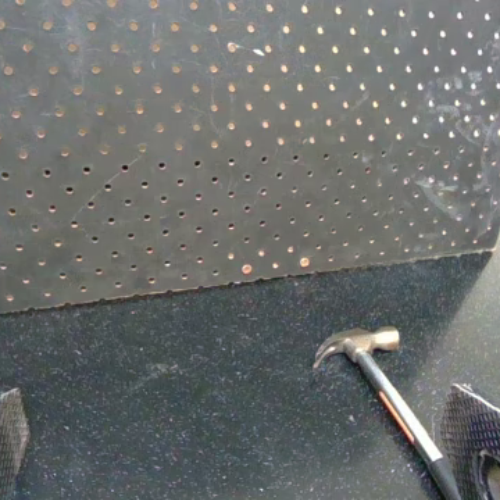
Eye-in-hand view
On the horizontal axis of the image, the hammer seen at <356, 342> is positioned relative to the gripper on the right.
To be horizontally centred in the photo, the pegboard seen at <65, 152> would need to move right.
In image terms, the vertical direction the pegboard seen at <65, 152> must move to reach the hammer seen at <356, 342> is down.
